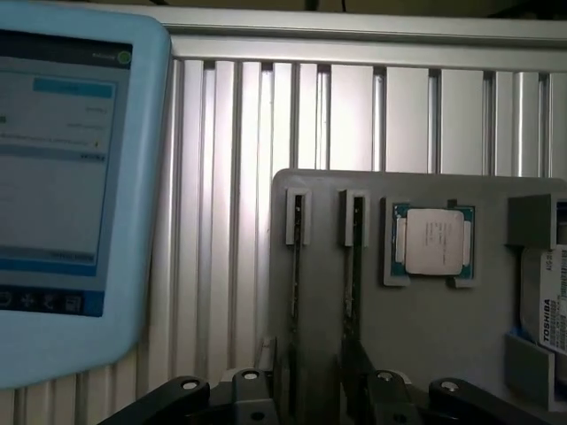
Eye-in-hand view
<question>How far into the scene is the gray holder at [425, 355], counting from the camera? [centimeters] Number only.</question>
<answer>23.4</answer>
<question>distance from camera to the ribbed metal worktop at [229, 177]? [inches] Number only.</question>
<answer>9.6</answer>
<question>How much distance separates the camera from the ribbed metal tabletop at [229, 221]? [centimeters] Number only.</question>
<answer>24.2</answer>
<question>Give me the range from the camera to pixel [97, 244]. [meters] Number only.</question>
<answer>0.206</answer>
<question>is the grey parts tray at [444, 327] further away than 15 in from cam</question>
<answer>Nope.</answer>
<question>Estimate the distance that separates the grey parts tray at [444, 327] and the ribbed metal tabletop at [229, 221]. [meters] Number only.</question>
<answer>0.163</answer>
